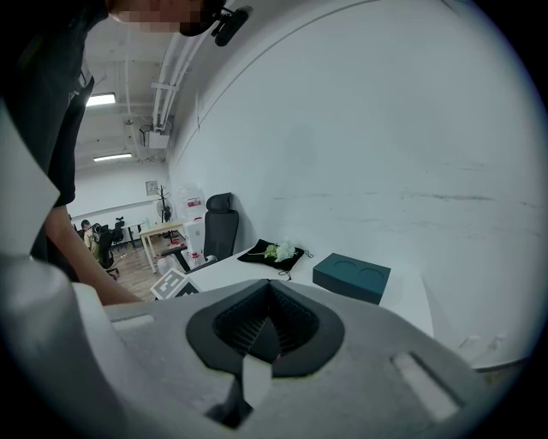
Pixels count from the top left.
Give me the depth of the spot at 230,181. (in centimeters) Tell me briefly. The distance from the camera to the spot at 230,181 is 105.5 centimeters.
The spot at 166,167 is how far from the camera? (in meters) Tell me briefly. The distance from the camera to the spot at 166,167 is 3.677 meters.
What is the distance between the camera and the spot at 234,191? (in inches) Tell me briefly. The z-distance from the camera to the spot at 234,191 is 41.4 inches.
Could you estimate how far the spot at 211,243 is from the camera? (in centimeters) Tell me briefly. The depth of the spot at 211,243 is 116.4 centimeters.
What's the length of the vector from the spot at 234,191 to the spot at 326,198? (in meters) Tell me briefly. distance from the spot at 234,191 to the spot at 326,198 is roughly 0.758 meters
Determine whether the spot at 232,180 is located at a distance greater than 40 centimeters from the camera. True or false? true
